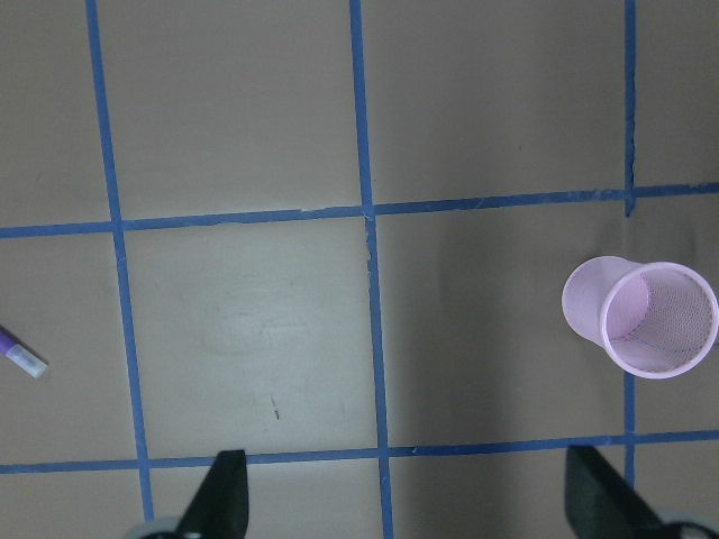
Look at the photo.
the surface at (54, 318) distance from lens - 51 cm.
true distance the surface at (54, 318) to the surface at (589, 314) - 49 cm.
the surface at (392, 263) depth (from camera) - 49 cm.
the surface at (661, 451) camera range - 51 cm.
the surface at (251, 35) z-depth - 47 cm.
the surface at (251, 35) distance from the surface at (609, 477) - 46 cm.
farther object (the surface at (589, 314) | the surface at (609, 477)) - The surface at (589, 314).
